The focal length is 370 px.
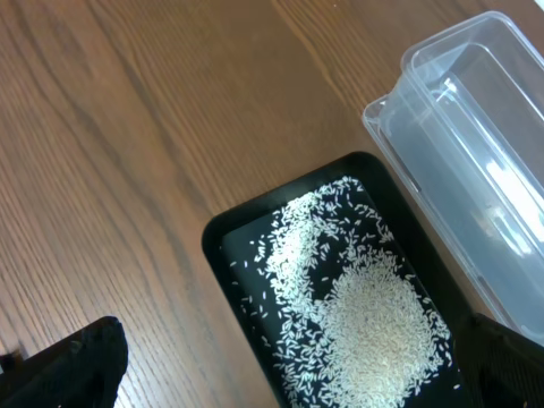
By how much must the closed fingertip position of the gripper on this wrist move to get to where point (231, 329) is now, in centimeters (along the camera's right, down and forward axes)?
(-3.9, 7.8, 23.6)

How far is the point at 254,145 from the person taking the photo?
0.388m

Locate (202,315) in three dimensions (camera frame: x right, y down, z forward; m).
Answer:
(-0.062, 0.100, 0.332)

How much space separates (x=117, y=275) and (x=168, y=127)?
155 mm

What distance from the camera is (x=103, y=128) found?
376 millimetres

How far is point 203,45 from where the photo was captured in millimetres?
418

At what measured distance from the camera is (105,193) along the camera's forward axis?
1.170ft

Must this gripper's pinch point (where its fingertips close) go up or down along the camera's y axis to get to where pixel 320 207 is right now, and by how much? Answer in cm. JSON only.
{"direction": "up", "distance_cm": 3.0}

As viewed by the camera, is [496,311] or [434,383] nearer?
[434,383]

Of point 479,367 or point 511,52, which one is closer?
point 479,367

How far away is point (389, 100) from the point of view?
1.228 ft

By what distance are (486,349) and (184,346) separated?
0.956 ft

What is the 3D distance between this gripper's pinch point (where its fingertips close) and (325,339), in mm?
260

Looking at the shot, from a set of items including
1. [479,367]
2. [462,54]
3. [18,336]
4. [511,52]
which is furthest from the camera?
[462,54]

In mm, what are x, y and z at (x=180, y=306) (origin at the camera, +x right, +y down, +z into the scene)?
(-81, 92, 333)

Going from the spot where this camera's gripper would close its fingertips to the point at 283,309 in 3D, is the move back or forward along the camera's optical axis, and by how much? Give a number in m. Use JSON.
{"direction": "forward", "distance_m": 0.244}

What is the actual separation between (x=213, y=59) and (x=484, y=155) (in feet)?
1.081

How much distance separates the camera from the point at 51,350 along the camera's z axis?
74 millimetres

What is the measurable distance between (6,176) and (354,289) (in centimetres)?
34.5

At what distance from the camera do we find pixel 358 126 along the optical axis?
0.409 m

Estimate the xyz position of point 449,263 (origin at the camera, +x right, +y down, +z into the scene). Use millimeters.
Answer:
(184, 62, 372)

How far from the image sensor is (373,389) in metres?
0.325

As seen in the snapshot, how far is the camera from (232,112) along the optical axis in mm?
397

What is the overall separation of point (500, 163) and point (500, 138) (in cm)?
2.9

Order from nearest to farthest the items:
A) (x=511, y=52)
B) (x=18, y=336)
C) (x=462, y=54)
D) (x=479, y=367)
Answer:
(x=479, y=367) < (x=18, y=336) < (x=511, y=52) < (x=462, y=54)

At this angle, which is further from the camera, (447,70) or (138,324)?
(447,70)

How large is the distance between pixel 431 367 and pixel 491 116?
27.9 cm
